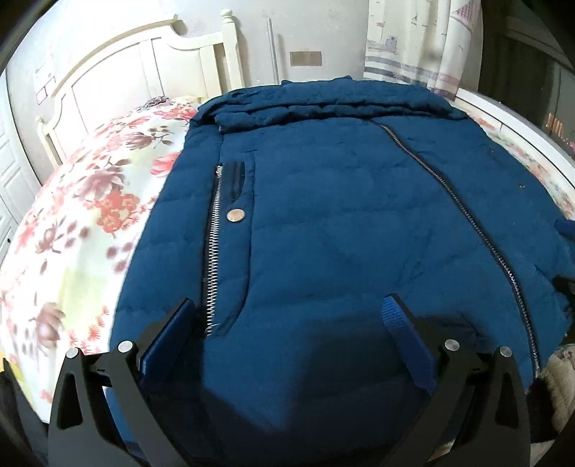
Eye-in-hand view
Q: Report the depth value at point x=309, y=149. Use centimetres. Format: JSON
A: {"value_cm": 20.5}
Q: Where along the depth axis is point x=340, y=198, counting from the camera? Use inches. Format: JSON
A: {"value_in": 6.1}
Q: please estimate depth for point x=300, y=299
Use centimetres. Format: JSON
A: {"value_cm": 11.2}
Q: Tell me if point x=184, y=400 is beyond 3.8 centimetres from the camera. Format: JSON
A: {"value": true}
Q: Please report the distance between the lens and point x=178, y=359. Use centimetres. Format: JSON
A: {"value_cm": 8.9}
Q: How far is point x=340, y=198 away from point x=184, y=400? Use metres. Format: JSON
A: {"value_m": 0.157}
